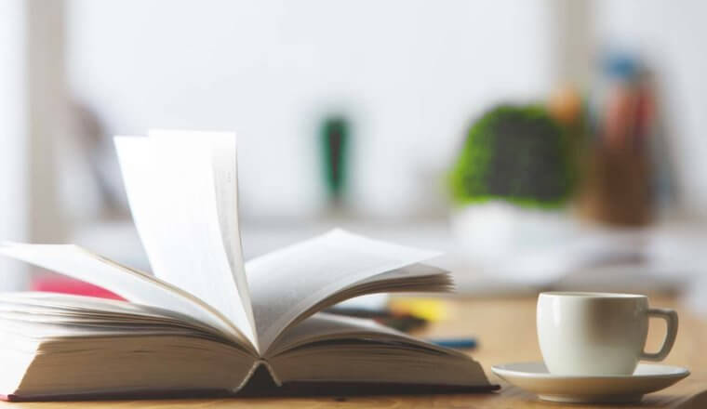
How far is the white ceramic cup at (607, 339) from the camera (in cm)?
131.8
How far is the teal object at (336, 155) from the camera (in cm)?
452.2
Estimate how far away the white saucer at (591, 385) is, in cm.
129.2
